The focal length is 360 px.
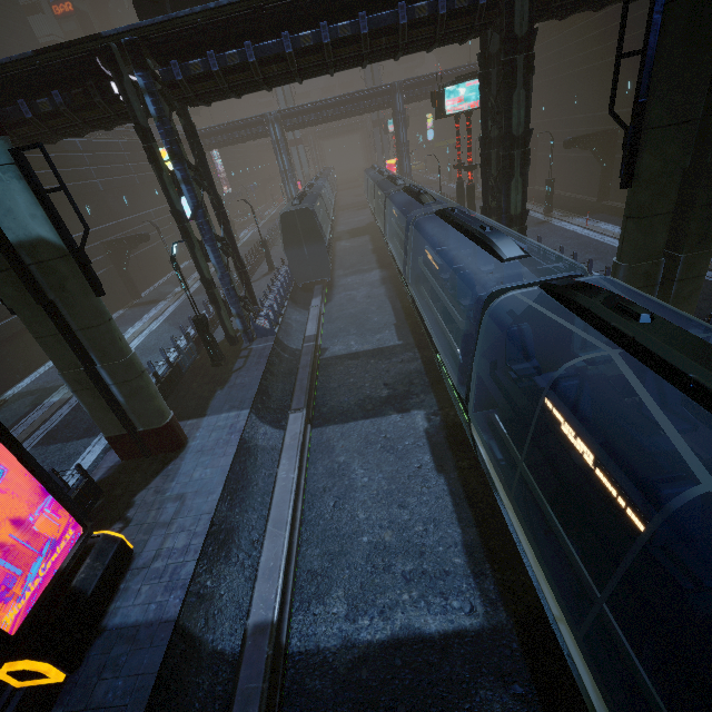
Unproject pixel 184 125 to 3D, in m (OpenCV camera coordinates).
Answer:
(-7.49, -10.06, 15.51)

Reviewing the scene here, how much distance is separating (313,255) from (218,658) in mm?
20712

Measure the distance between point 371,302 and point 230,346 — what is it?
8.99m

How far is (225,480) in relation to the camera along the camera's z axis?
1039cm

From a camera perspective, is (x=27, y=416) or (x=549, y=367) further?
(x=27, y=416)

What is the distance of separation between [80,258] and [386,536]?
1037 centimetres

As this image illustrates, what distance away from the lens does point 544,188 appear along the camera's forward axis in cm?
3603

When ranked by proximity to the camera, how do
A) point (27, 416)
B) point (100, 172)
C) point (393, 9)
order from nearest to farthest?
1. point (393, 9)
2. point (27, 416)
3. point (100, 172)

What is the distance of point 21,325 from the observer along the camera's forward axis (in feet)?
66.4

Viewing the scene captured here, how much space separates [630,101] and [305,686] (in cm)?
3516

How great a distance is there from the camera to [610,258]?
18.3m

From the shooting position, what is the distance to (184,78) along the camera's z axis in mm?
12695

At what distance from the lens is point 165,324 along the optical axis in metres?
23.2

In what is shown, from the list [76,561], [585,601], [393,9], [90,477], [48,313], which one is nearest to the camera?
[585,601]

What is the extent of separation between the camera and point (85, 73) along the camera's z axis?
40.9 feet

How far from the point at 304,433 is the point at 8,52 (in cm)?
5191

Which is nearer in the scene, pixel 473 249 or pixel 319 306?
pixel 473 249

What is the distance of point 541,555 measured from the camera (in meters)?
5.07

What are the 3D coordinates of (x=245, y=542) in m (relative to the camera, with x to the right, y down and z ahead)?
(-2.94, 4.94, 9.45)

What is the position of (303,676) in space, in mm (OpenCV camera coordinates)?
(-1037, 6300, 6988)

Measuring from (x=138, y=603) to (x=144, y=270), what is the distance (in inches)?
1253

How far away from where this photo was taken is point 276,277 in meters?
24.2
